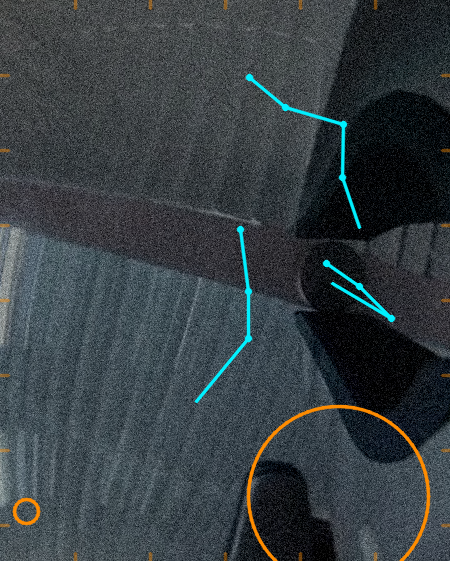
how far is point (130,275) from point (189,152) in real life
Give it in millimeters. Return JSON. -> {"estimate_mm": 89}
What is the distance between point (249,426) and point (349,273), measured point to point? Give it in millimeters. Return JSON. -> {"estimate_mm": 117}
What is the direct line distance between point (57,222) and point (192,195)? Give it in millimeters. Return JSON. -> {"estimate_mm": 81}
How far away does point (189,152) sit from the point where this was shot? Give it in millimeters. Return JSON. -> {"estimate_mm": 149}
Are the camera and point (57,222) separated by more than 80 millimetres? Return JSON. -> {"estimate": true}
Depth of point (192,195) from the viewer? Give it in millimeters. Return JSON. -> {"estimate_mm": 148}
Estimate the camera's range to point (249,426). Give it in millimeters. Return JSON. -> {"estimate_mm": 158}
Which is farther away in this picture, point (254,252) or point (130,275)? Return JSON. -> {"estimate": "point (130,275)"}
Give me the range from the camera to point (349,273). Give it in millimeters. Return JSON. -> {"estimate_mm": 108}
